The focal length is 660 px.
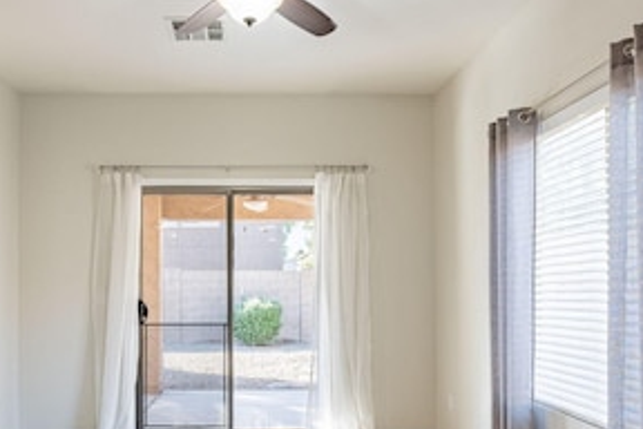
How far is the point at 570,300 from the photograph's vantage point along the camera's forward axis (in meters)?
3.31

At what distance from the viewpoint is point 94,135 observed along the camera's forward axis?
5.16m

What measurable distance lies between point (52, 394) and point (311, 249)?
7.85 feet

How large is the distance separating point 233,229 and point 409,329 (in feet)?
5.36

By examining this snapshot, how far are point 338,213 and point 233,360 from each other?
1.46m

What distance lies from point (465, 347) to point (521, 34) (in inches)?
80.6

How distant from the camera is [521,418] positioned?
136 inches

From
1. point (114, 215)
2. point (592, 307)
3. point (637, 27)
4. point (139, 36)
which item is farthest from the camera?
point (114, 215)

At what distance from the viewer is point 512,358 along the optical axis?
11.7 ft

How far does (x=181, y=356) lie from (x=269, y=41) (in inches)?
101

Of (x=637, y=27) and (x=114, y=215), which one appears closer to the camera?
(x=637, y=27)

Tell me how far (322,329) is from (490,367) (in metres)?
1.41

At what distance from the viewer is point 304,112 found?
5395 mm

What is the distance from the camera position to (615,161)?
2.67m

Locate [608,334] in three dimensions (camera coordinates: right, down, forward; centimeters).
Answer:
(108, 47, 263)

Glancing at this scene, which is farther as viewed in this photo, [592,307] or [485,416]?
[485,416]

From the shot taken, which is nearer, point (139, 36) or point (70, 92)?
point (139, 36)

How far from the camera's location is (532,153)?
3647 mm

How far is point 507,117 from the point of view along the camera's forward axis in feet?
12.4

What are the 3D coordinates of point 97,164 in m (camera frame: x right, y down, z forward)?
(-1.80, -0.39, 5.13)

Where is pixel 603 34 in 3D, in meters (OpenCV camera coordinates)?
(1.18, -0.75, 3.07)

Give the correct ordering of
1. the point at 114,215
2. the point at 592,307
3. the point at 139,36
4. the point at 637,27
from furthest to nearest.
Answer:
the point at 114,215
the point at 139,36
the point at 592,307
the point at 637,27

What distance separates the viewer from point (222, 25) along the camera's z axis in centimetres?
392
